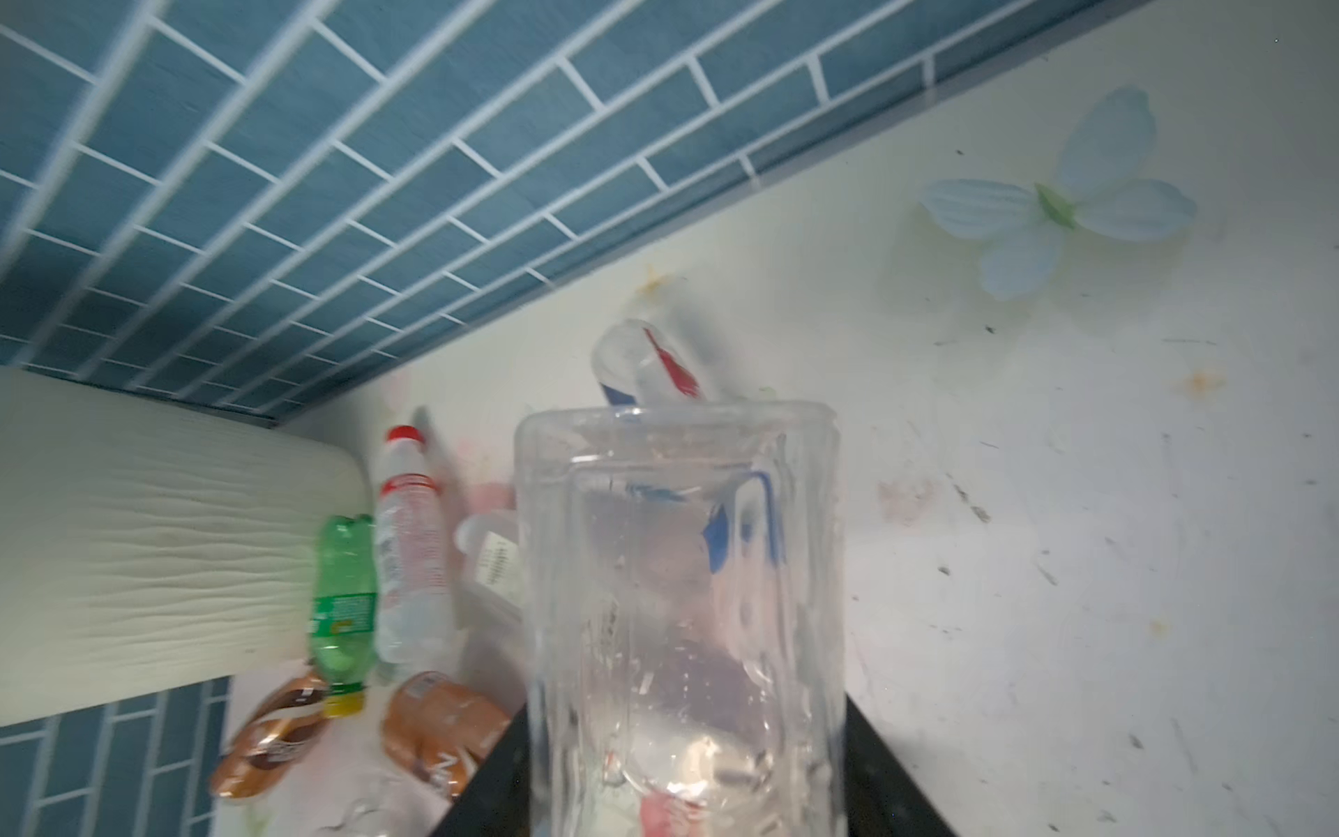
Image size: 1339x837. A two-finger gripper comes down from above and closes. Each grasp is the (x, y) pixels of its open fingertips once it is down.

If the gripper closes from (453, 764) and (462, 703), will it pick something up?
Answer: No

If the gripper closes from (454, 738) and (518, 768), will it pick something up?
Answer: No

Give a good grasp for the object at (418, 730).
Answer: [[436, 798], [472, 665]]

